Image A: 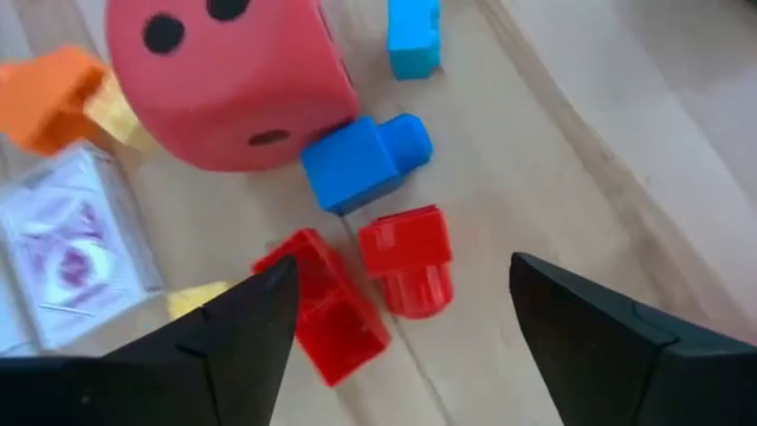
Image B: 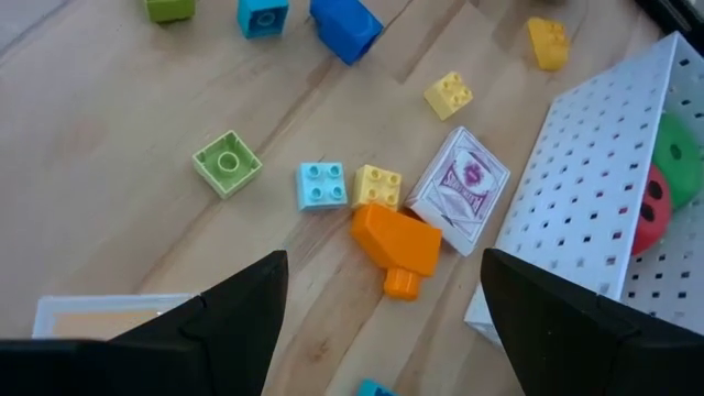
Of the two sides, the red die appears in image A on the left.
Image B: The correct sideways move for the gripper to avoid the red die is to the left.
